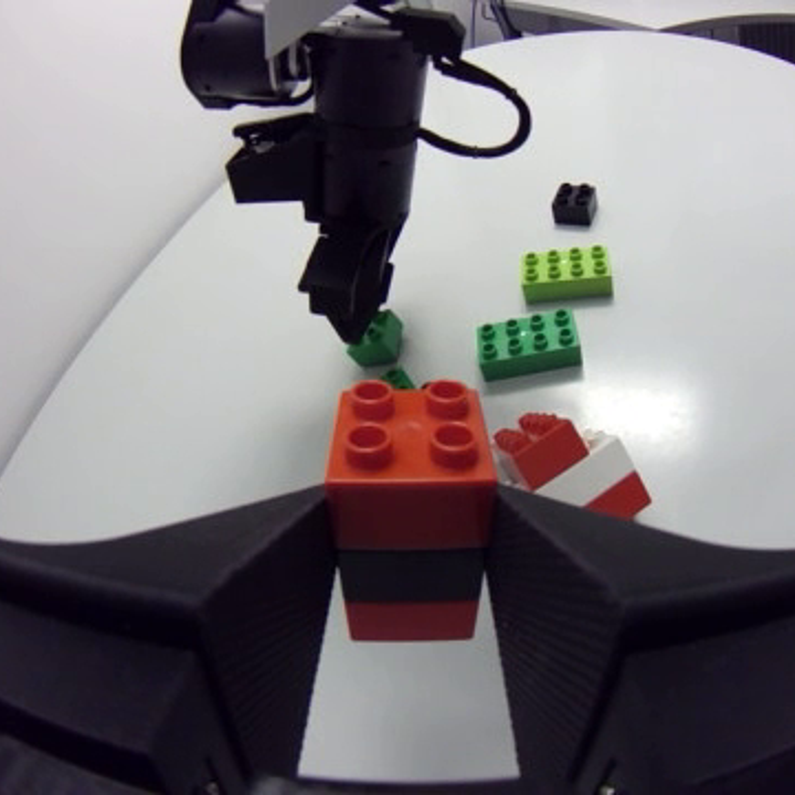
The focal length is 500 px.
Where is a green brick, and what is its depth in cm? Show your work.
Pixel: (526, 343)
Endpoints: (479, 353), (577, 335)
Size in the image = √((577 − 479)² + (353 − 335)²) = 100 px
Real size ≈ 6.1 cm
Distance = focal length × real size ÷ size in the image = 500 × 6.1 ÷ 100 = 30.5 cm
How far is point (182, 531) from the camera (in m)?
0.063
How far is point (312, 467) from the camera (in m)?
0.322
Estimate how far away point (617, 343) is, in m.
0.299
